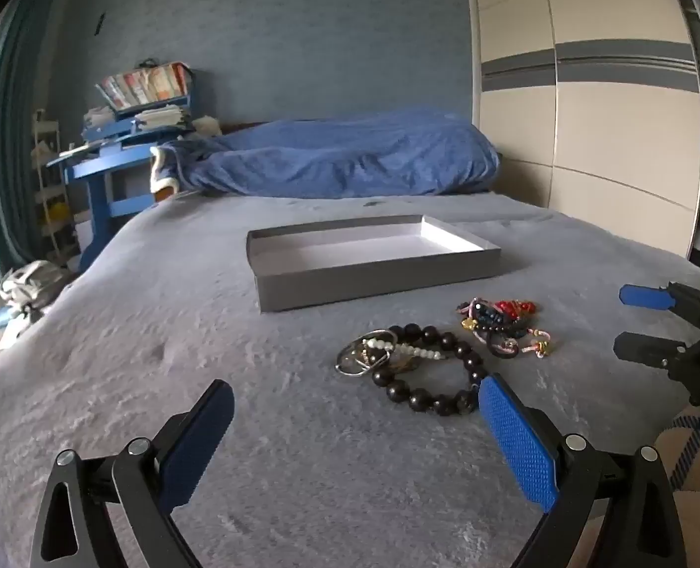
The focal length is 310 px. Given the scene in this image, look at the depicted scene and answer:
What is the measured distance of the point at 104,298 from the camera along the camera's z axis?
0.929ft

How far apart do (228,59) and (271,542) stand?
83.18 inches

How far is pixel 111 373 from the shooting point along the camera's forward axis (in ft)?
0.582

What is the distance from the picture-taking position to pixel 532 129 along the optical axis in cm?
141.1

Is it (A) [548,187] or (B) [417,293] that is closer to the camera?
(B) [417,293]

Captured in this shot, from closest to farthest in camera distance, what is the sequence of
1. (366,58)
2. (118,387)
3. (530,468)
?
1. (530,468)
2. (118,387)
3. (366,58)

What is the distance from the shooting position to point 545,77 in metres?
1.180

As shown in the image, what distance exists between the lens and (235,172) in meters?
1.013

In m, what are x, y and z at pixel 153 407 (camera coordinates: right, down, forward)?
(-0.128, 0.078, 0.156)

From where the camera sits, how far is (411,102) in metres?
1.771

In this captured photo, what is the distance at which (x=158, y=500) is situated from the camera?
0.046 m

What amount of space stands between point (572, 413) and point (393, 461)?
12.2 centimetres

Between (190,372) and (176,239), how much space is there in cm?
41.4

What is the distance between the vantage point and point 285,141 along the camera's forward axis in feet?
3.945

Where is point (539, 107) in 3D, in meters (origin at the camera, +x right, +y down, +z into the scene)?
(1.090, -1.043, 1.304)

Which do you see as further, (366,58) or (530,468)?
(366,58)

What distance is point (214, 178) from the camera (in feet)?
3.233

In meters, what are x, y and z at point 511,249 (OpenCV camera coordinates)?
(0.275, -0.062, 0.470)

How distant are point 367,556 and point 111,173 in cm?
227.1

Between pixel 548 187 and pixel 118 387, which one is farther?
pixel 548 187

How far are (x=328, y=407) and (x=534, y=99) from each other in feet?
6.479

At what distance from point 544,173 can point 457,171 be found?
0.800 metres

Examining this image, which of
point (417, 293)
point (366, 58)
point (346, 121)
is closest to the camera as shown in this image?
point (417, 293)
